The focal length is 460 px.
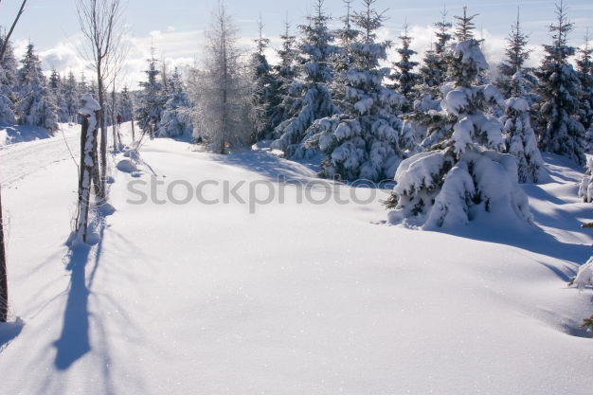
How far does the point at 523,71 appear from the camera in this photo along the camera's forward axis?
33.3 metres

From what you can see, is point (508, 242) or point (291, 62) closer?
point (508, 242)

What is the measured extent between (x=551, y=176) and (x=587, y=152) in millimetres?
9444

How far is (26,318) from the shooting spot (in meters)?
4.79

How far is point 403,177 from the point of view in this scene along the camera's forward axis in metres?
11.5

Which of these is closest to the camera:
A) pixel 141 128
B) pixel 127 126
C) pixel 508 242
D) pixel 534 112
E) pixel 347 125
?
pixel 508 242

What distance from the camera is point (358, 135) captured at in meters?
20.3

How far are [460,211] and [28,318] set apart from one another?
880 cm

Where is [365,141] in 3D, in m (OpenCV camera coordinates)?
(2.89, -2.44, 20.66)

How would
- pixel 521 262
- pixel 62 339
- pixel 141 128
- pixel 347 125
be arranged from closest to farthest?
pixel 62 339, pixel 521 262, pixel 347 125, pixel 141 128

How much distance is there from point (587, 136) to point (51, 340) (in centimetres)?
3525

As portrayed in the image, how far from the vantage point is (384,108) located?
20477mm

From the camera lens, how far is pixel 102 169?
10.6 metres

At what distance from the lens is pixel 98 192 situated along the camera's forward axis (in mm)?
9913

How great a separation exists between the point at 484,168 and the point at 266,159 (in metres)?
13.8

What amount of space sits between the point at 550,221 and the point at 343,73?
10.5 metres

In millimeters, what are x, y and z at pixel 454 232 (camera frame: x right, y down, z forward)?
(3318, 744, 10450)

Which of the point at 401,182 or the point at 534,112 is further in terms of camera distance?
the point at 534,112

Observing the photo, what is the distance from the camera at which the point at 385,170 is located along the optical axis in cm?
2055

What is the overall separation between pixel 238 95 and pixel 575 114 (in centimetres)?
2232

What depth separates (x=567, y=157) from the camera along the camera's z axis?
32.0m

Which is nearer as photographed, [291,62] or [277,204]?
[277,204]

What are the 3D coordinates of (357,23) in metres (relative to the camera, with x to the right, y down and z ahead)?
(2.69, -7.96, 21.60)
